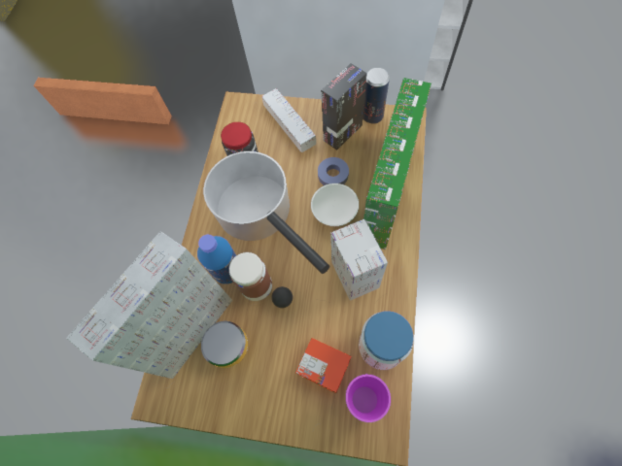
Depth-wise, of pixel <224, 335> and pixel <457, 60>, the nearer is pixel <224, 335>.
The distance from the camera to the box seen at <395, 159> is 74.2 centimeters.
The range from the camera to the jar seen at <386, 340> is 69.2 centimeters.
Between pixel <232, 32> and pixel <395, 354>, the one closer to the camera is pixel <395, 354>.
